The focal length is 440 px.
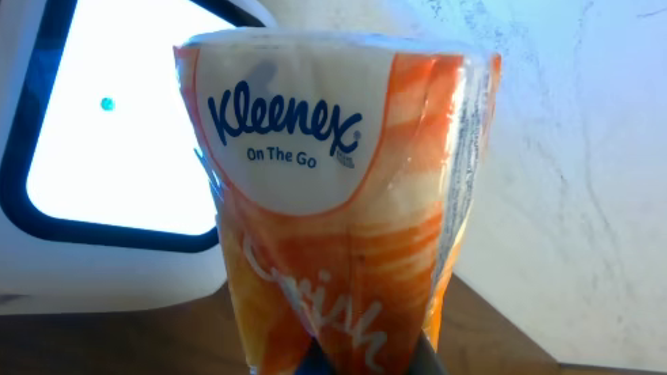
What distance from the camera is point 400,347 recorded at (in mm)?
75

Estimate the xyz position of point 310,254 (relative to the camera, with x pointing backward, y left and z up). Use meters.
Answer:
(-0.074, 0.004, -0.011)

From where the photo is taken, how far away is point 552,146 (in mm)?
243

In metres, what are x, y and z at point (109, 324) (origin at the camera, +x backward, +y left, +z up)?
(-0.200, 0.100, -0.061)

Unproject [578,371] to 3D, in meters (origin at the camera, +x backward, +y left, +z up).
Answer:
(-0.690, -0.406, -0.305)

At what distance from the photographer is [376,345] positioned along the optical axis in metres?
0.07

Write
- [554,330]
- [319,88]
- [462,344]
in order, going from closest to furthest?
[319,88]
[462,344]
[554,330]

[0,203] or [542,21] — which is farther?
[542,21]

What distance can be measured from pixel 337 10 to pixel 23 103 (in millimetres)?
126

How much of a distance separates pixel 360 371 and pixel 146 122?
0.11 metres

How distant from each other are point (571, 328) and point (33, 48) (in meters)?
0.62

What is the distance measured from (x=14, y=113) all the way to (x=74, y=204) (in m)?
0.03

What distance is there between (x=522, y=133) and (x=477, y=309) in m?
0.32

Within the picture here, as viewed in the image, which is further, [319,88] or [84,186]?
[84,186]

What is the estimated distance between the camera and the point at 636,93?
0.19 m

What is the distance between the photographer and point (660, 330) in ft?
1.56

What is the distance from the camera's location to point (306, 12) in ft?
0.66

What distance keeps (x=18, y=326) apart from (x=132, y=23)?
0.415ft

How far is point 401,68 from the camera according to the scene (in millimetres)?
65

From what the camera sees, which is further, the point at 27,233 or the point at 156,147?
the point at 156,147

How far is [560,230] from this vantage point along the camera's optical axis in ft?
1.08

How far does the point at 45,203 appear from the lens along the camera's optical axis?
12.5 cm

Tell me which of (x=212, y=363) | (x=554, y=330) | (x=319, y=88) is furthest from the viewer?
(x=554, y=330)
